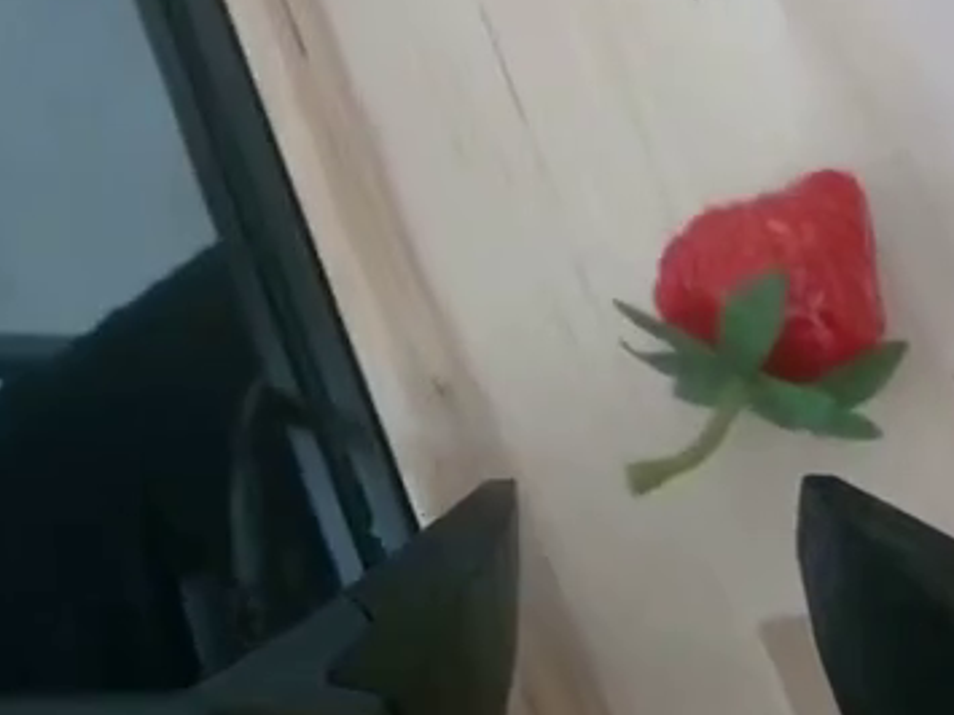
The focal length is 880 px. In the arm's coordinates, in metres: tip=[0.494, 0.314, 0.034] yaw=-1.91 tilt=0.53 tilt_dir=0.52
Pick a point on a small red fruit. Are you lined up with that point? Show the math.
Small red fruit: pixel (799, 232)
Going straight down, the gripper lands at: (730, 472)
Error right in the image ~ 0.013 m
Error up in the image ~ 0.035 m
Image right, in the arm's axes = (cos(yaw), sin(yaw)) = (cos(-1.91), sin(-1.91)) = (-0.333, -0.943)
Image up, in the arm's axes = (-sin(yaw), cos(yaw)) = (0.943, -0.333)
Move = error right * image right + error up * image up = 0.013 * (-0.333, -0.943) + 0.035 * (0.943, -0.333) = (0.029, -0.024) m
Goal = tip + move = (0.494, 0.314) + (0.029, -0.024) = (0.523, 0.290) m
Length of the move = sqrt(0.029**2 + (-0.024)**2) = 0.038 m
Lined up (within 0.02 m)? 0.038 >= 0.02, so no
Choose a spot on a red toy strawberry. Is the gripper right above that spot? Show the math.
Red toy strawberry: pixel (751, 262)
Going straight down, the gripper lands at: (730, 472)
Error right in the image ~ 0.007 m
Error up in the image ~ 0.031 m
Image right, in the arm's axes = (cos(yaw), sin(yaw)) = (cos(-1.91), sin(-1.91)) = (-0.333, -0.943)
Image up, in the arm's axes = (-sin(yaw), cos(yaw)) = (0.943, -0.333)
Move = error right * image right + error up * image up = 0.007 * (-0.333, -0.943) + 0.031 * (0.943, -0.333) = (0.027, -0.017) m
Goal = tip + move = (0.494, 0.314) + (0.027, -0.017) = (0.521, 0.297) m
Length of the move = sqrt(0.027**2 + (-0.017)**2) = 0.032 m
Lined up (within 0.02 m)? 0.032 >= 0.02, so no
